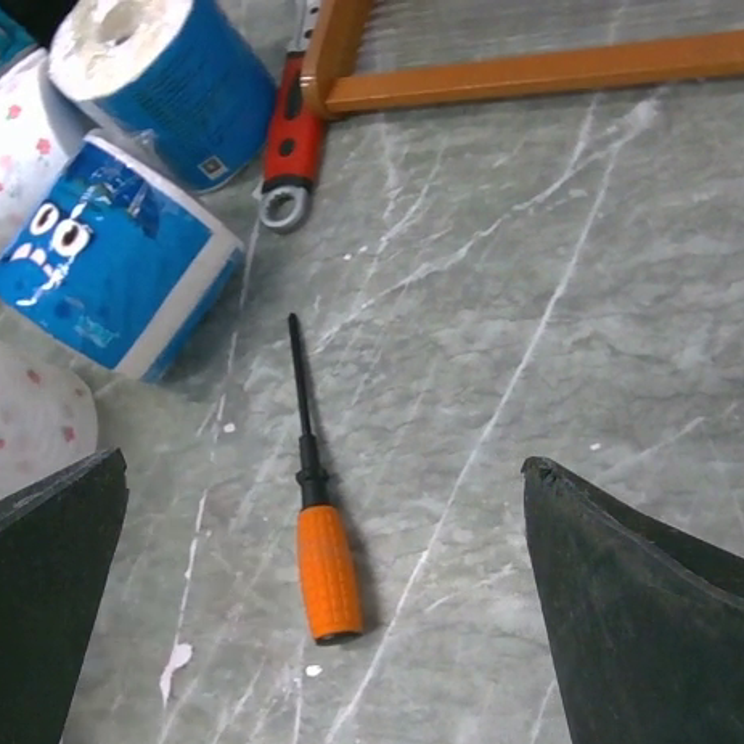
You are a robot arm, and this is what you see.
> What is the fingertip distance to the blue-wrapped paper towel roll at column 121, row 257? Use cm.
25.3 cm in a straight line.
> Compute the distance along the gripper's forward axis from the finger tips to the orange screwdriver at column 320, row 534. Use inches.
About 3.1 in, forward only.
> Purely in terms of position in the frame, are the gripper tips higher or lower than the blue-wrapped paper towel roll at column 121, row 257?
In the frame, the gripper tips appear lower than the blue-wrapped paper towel roll at column 121, row 257.
